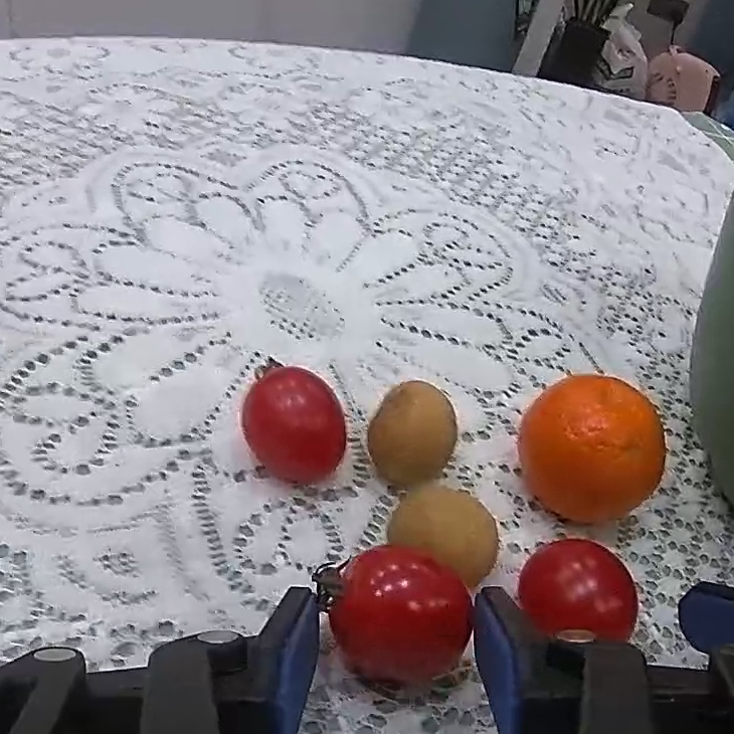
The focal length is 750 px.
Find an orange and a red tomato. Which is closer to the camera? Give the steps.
Orange: at (592, 452), depth ≈ 20.0 cm
Red tomato: at (570, 584), depth ≈ 17.3 cm
Comparison: 17.3 < 20.0
Closer: red tomato
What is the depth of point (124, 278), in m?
0.242
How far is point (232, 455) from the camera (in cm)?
20.2
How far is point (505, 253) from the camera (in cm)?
32.4
